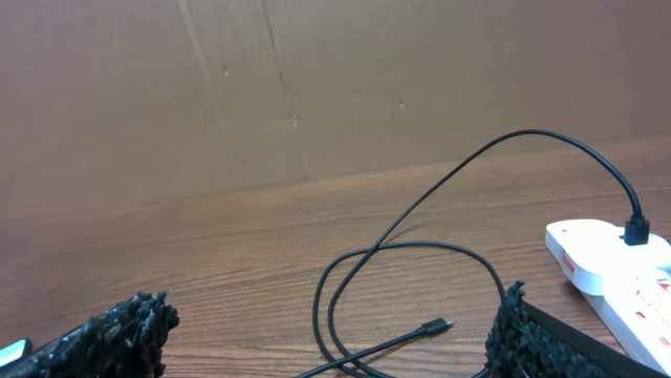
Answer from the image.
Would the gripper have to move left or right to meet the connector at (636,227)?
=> Right.
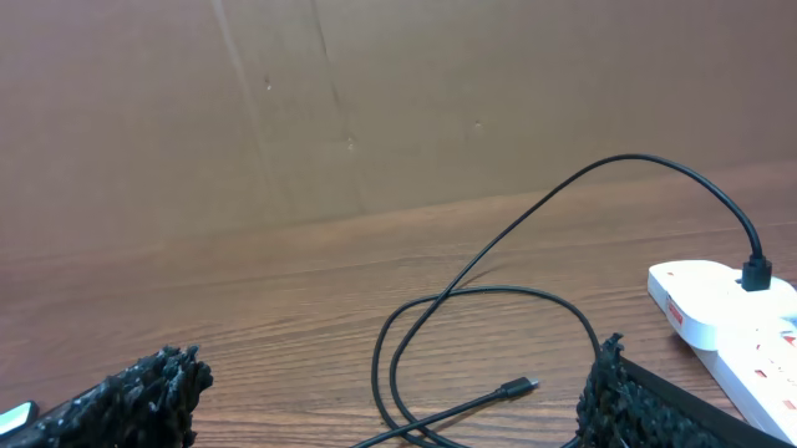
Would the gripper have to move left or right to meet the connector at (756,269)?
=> Right.
